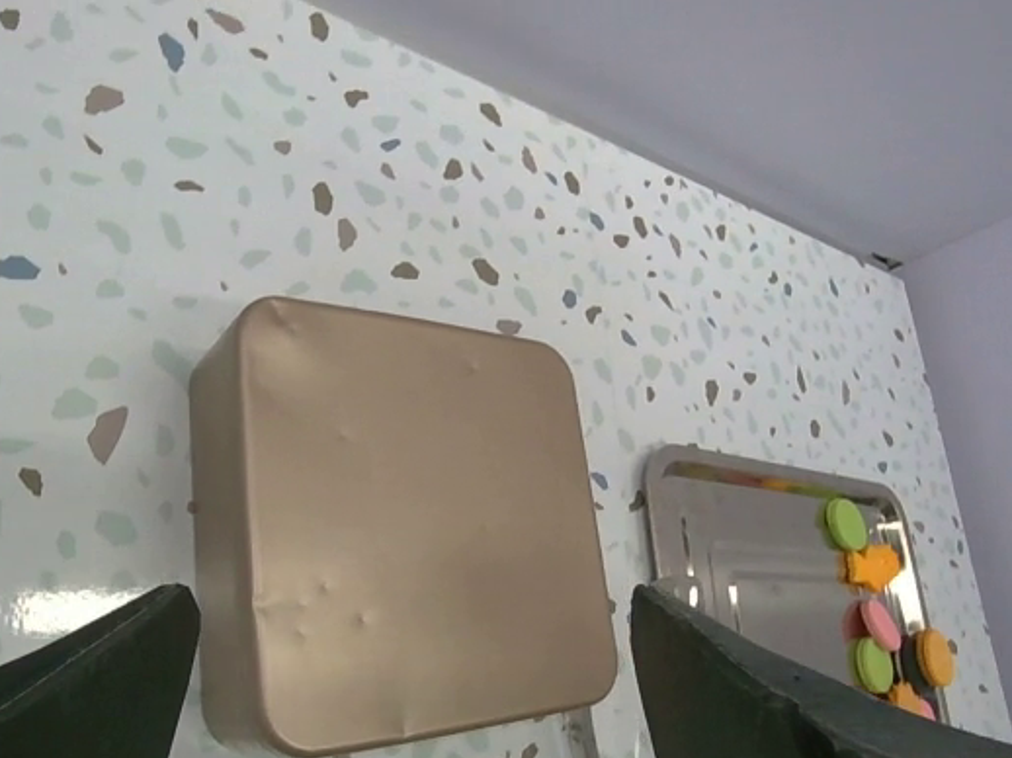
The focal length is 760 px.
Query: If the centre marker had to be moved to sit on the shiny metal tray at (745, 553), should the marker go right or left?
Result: right
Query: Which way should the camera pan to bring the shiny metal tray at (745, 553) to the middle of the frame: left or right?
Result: right
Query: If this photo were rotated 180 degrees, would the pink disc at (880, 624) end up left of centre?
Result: yes
